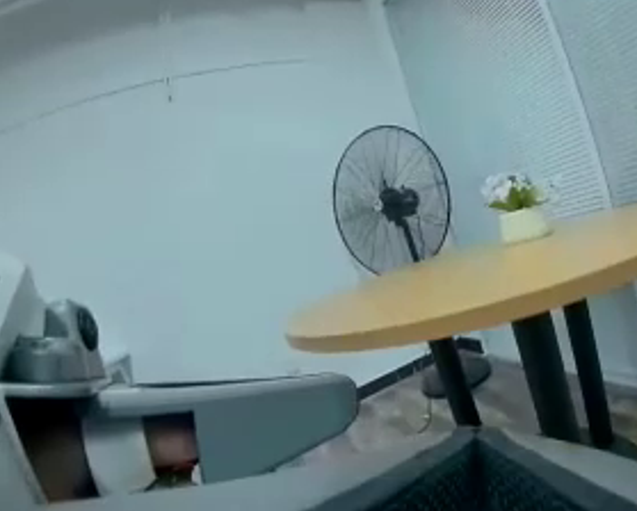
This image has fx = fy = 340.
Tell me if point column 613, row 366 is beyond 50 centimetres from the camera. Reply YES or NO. YES
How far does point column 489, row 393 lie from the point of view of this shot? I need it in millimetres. 1494 millimetres
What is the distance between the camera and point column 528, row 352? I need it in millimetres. 499 millimetres
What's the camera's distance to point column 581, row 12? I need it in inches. 30.4 inches
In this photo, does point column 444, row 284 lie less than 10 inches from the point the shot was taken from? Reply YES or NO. NO
